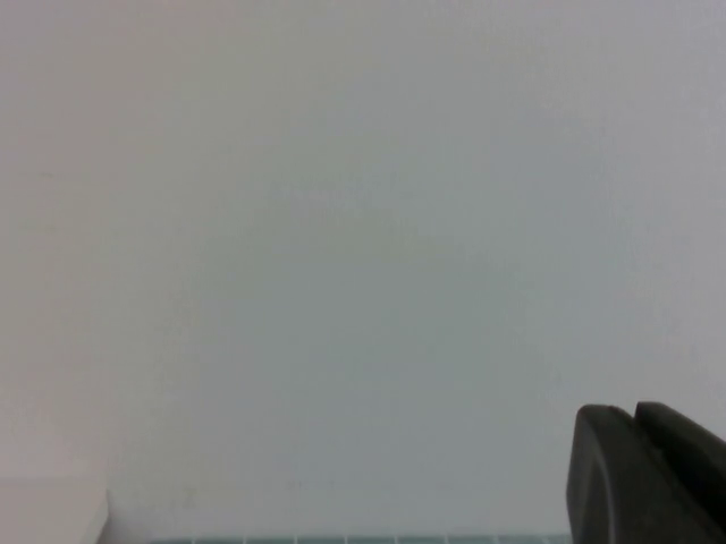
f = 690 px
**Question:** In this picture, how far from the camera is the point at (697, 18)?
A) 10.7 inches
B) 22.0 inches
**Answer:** B

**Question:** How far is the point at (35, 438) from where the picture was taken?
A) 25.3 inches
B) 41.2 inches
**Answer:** A

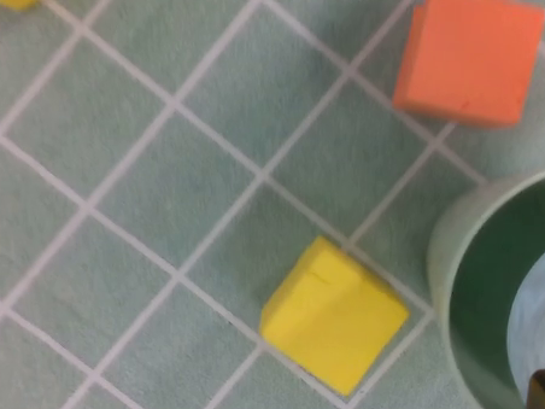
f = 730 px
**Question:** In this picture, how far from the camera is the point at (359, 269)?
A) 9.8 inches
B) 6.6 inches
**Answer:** A

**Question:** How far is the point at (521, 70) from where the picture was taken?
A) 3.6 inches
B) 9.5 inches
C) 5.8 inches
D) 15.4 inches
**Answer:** B

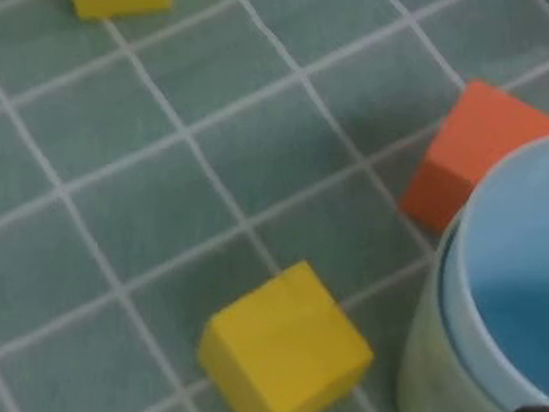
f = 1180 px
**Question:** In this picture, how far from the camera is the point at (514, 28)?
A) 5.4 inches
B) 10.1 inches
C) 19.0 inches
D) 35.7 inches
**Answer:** C

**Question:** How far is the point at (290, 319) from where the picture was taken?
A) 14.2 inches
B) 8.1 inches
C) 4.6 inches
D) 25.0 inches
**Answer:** A

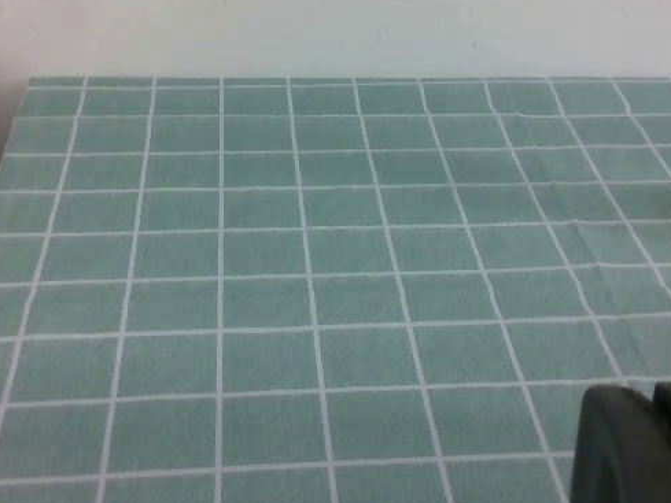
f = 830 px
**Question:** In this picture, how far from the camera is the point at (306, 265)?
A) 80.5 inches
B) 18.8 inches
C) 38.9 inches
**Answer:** B

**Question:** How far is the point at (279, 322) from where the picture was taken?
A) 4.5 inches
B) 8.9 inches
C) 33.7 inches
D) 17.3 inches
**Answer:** D

